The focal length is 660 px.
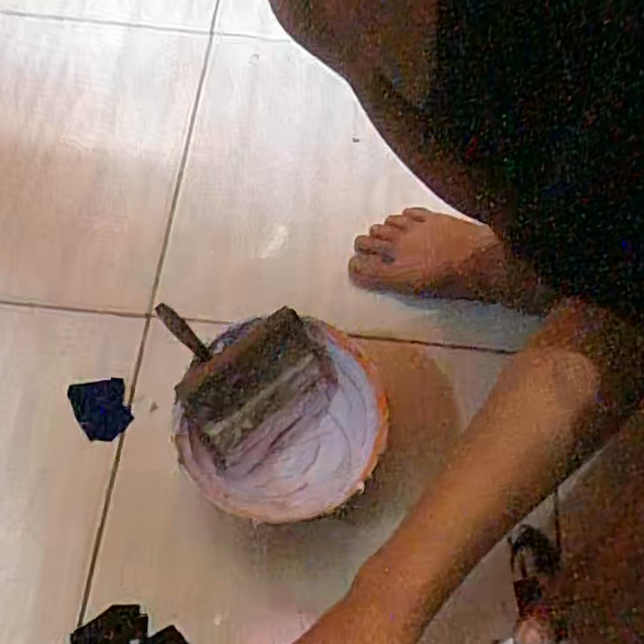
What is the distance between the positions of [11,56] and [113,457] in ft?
2.107

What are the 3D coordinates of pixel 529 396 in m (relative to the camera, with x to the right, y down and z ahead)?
(0.136, 0.049, 0.429)

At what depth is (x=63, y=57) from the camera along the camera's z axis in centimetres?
92.7

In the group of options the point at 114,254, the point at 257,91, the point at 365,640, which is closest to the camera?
the point at 365,640

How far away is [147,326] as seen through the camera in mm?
644

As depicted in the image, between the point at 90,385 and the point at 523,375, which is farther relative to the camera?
the point at 90,385

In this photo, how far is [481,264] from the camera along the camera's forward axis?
66.2 cm

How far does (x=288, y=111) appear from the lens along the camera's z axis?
786 mm

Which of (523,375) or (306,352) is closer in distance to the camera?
(523,375)

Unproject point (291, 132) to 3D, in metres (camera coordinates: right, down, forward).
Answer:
(-0.037, -0.232, 0.804)

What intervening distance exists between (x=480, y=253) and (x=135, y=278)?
58.9 centimetres

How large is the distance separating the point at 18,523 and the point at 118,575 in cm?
10.4

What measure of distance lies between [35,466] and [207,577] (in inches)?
7.79

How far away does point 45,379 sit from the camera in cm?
62.5

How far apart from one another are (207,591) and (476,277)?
1.279 feet

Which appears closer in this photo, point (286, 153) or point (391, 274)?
point (391, 274)

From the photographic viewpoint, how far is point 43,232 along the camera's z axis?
0.929 metres

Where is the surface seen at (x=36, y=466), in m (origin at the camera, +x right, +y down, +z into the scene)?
(-0.261, 0.132, 0.600)

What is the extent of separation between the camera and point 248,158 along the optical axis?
0.820 m

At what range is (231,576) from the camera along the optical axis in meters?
0.520

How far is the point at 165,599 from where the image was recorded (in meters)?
0.540

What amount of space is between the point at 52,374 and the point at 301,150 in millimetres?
406

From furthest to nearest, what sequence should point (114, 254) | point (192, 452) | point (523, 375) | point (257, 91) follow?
point (114, 254) > point (257, 91) > point (192, 452) > point (523, 375)
